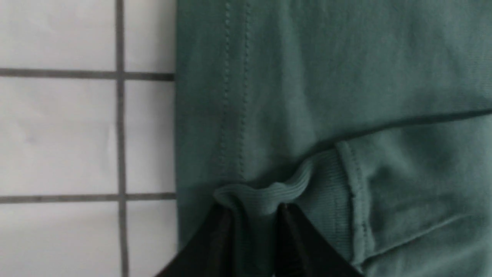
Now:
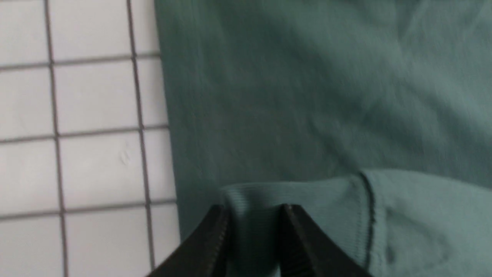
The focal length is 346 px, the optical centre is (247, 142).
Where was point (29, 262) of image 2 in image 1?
out of view
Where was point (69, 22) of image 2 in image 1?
out of view
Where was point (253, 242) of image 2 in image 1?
moved
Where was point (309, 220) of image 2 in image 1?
on the gripper
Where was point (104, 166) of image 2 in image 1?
out of view
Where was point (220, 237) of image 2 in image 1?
on the gripper
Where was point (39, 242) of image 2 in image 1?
out of view
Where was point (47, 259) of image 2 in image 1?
out of view
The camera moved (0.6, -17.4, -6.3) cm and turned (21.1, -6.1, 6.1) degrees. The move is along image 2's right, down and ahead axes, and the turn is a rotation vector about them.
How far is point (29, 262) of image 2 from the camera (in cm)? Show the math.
Same point in image 1: out of view, so can't triangulate
Estimated depth ~ 19.5 cm
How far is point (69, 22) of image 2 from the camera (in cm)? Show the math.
Same point in image 1: out of view, so can't triangulate
Estimated depth ~ 21.1 cm
